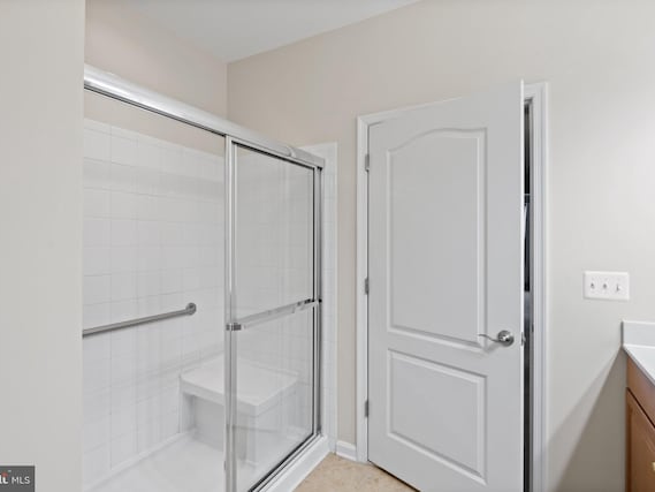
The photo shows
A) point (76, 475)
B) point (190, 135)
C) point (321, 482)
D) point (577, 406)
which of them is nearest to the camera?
point (76, 475)

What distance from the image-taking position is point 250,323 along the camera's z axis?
1.70m

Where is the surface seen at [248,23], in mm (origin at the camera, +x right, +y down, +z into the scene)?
(-483, -1348, 2211)

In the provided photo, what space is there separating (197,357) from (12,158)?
2.16 m

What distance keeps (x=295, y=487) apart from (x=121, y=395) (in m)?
1.07

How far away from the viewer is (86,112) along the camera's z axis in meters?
1.82

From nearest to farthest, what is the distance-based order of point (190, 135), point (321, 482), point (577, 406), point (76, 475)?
point (76, 475)
point (577, 406)
point (321, 482)
point (190, 135)

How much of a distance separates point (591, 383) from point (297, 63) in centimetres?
238

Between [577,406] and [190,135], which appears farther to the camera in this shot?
[190,135]

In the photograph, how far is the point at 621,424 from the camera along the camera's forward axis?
1.59 metres

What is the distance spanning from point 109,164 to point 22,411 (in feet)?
5.73

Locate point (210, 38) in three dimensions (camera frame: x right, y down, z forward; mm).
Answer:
(-770, -1357, 2384)

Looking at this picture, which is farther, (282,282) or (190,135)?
(190,135)

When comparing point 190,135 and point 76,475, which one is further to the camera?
point 190,135

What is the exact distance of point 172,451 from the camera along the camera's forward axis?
7.25 ft

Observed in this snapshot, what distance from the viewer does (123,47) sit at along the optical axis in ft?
6.69

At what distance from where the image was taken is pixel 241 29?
2.27m

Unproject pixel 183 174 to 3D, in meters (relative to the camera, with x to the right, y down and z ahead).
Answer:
(-0.93, -0.46, 2.35)

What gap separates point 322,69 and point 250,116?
64 cm

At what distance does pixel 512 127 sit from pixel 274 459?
1.98 metres

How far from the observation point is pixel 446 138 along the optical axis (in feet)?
5.87

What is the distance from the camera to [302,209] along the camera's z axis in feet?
6.87

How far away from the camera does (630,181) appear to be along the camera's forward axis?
1.57 m
